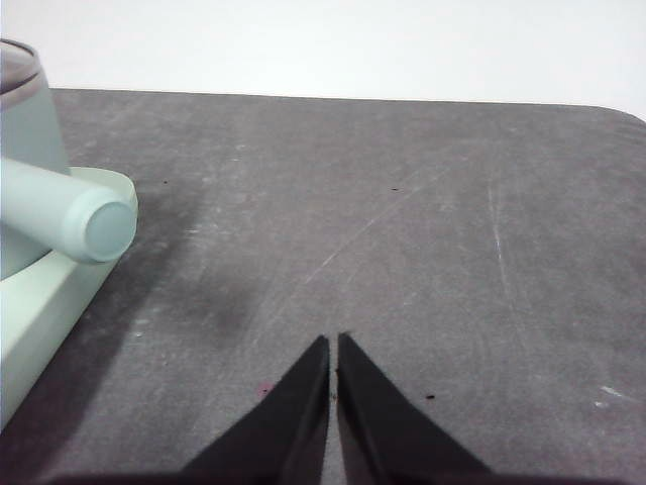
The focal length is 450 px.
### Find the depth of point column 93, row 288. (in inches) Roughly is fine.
11

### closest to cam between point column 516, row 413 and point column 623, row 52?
point column 516, row 413

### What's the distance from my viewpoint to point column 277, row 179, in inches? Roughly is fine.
18

